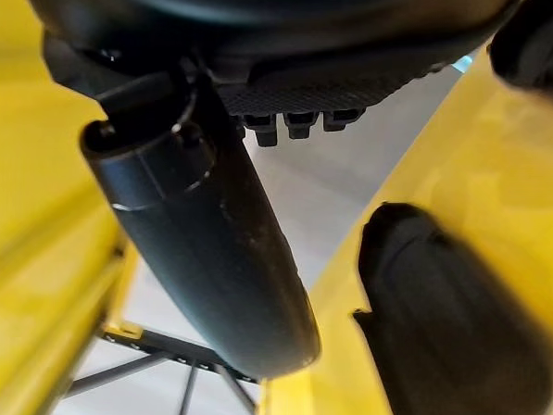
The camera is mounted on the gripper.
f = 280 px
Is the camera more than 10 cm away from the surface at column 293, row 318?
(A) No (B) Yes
A
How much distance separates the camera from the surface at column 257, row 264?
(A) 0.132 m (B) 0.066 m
B
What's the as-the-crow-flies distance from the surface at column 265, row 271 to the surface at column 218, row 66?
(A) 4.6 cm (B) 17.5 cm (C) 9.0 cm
A
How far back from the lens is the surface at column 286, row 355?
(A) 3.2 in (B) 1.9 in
A
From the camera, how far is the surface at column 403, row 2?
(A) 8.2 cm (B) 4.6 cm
B
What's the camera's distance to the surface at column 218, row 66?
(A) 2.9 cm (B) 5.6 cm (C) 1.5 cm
B
